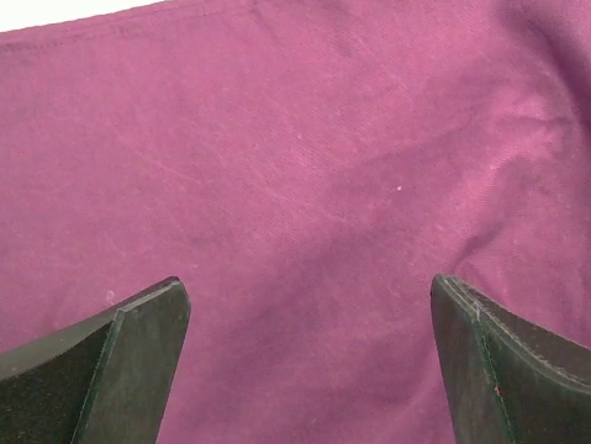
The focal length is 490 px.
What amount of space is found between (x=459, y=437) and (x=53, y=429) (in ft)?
0.298

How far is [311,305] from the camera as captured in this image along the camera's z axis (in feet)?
0.806

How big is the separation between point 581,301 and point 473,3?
165 millimetres

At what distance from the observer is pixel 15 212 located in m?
0.253

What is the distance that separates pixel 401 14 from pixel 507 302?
0.540ft

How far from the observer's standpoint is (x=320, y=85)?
0.847 ft

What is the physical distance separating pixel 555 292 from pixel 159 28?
250 mm

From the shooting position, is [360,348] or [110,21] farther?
[110,21]

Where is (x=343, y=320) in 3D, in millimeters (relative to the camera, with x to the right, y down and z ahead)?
(24, 49, 239)

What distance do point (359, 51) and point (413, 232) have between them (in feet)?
0.335

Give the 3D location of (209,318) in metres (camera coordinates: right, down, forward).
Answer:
(-0.044, 0.050, 0.251)

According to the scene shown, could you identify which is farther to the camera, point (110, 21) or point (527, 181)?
point (110, 21)

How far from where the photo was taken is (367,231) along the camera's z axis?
0.243 meters

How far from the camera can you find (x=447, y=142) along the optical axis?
0.239 m

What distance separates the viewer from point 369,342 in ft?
0.775

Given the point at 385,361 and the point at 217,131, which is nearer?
the point at 385,361

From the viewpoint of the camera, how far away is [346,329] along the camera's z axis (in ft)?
0.782

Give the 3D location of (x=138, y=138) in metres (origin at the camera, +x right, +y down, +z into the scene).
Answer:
(-0.081, -0.043, 0.256)

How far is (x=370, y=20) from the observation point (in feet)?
0.840

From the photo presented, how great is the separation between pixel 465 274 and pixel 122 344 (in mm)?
190

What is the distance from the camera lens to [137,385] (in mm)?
113
